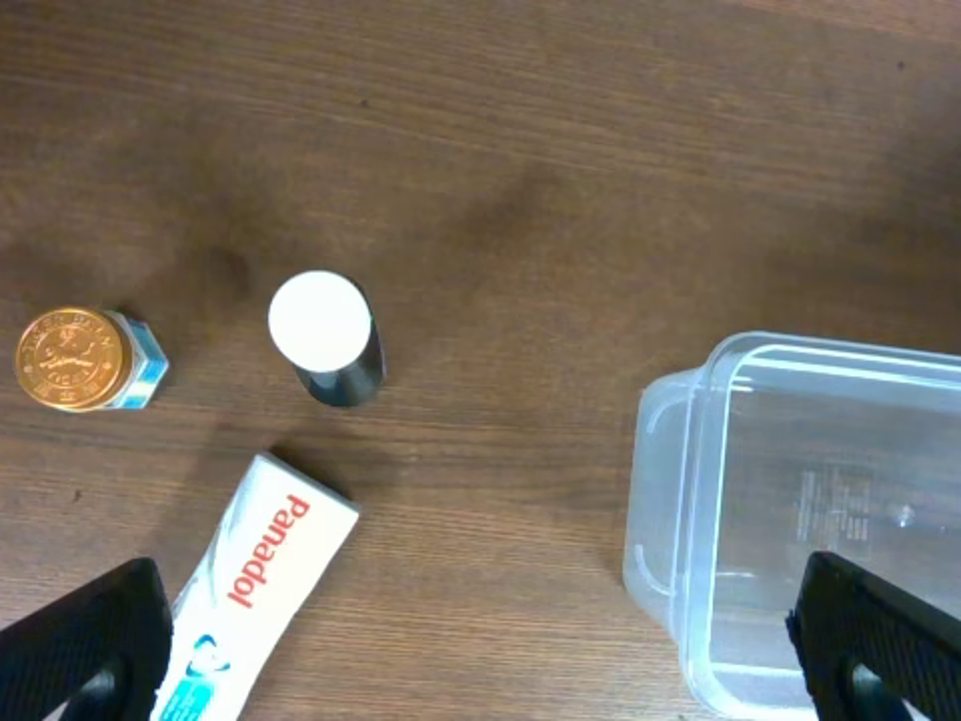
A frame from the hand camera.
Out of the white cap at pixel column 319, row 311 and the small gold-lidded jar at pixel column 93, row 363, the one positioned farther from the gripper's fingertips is the small gold-lidded jar.
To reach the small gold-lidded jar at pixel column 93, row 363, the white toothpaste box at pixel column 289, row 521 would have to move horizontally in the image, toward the left.
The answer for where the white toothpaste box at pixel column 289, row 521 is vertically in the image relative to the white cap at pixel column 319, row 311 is down.
